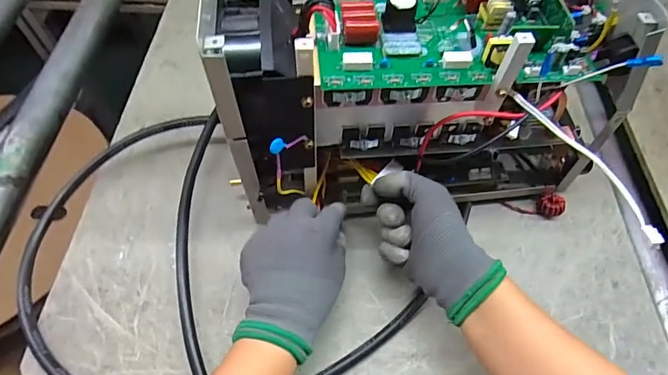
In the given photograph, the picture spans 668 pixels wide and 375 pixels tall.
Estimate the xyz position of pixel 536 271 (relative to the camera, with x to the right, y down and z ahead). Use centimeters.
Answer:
(21.4, 8.8, 45.4)

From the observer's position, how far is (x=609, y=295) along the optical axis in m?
0.439

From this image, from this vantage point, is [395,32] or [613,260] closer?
[395,32]

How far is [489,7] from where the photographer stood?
357mm

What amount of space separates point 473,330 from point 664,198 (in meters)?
0.328

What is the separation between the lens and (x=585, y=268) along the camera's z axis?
1.486 feet

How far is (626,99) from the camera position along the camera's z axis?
1.167 feet

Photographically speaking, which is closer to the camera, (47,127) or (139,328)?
(139,328)

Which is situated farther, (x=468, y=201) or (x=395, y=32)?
(x=468, y=201)

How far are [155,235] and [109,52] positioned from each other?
68.7 cm

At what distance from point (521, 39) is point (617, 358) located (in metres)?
0.318

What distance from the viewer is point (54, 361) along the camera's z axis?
0.409 meters

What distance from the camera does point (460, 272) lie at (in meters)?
0.358

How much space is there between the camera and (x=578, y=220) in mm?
485

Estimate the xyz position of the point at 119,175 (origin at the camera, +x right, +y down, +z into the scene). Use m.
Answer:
(-0.242, -0.015, 0.526)

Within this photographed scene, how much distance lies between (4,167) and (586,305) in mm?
666

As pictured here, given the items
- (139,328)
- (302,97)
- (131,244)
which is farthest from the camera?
(131,244)

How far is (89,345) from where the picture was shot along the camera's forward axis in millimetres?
424

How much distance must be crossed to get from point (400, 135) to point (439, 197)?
7.1 centimetres

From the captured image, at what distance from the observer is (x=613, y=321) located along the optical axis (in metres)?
0.426

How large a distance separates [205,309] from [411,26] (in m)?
0.321

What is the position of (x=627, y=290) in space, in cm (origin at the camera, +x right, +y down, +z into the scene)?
(30.5, 10.7, 44.0)

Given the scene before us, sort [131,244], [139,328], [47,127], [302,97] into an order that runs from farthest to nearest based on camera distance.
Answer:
[47,127]
[131,244]
[139,328]
[302,97]
